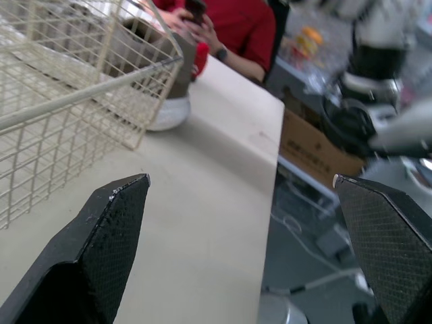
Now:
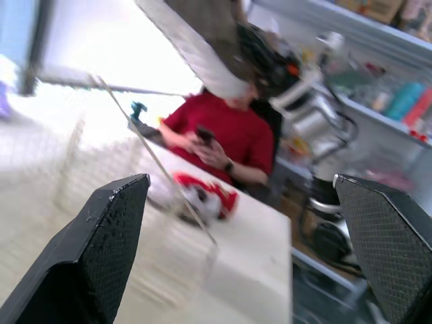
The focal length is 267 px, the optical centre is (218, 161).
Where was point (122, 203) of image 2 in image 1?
on the gripper
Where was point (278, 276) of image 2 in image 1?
[266, 147]
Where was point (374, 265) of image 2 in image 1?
on the gripper
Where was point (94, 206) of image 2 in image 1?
on the gripper
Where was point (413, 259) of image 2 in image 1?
on the gripper
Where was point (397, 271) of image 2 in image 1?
on the gripper
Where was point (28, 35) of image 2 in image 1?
out of view
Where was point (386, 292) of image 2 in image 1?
on the gripper
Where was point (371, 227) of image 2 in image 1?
on the gripper
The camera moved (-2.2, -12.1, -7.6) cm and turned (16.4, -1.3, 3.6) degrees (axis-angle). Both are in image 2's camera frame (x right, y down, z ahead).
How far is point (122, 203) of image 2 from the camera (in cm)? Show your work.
Same point in image 1: it moves with the camera, so can't triangulate
Depth by eye ≈ 7.6 cm
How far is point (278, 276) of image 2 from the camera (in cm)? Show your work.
Same point in image 1: (266, 147)
Lens distortion: small
Corrected for the turn = (266, 147) rotated by (-16.4, 1.3, -3.6) degrees = (275, 221)
Disparity in y = 221 − 276 = -55 px
Pixels from centre = 221 − 161 = 60 px
Depth = (focal length × move down − pixels from centre × move ahead) ÷ disparity = (267 × (-12.1) − 60 × (-7.6)) ÷ (-55) = (-3230.7 − (-456)) ÷ (-55) = -2774.7 ÷ (-55) = 50.4 cm
